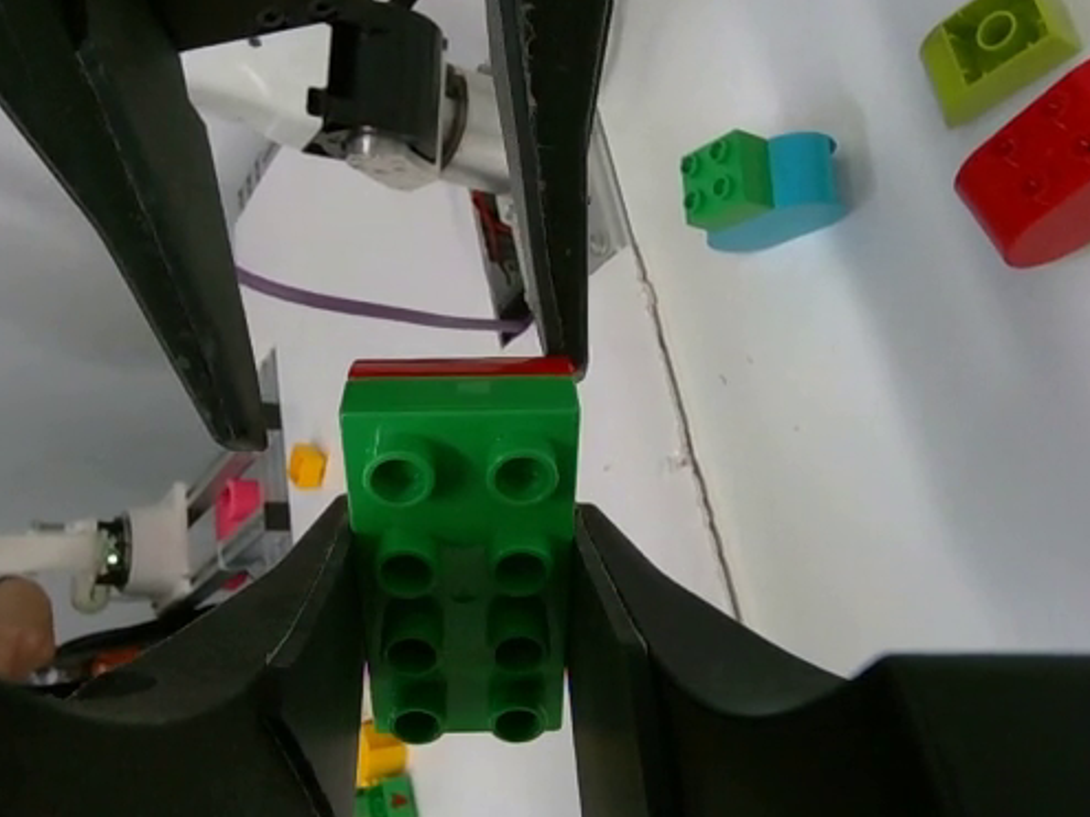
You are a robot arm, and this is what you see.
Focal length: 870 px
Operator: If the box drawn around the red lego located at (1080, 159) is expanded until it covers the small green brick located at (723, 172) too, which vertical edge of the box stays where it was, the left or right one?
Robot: right
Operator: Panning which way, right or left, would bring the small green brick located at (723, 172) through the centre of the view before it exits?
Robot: right
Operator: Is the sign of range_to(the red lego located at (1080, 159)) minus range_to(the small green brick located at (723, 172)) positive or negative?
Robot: negative
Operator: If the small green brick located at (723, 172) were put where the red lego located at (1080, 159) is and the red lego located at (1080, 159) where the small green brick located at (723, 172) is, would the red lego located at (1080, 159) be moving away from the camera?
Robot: yes
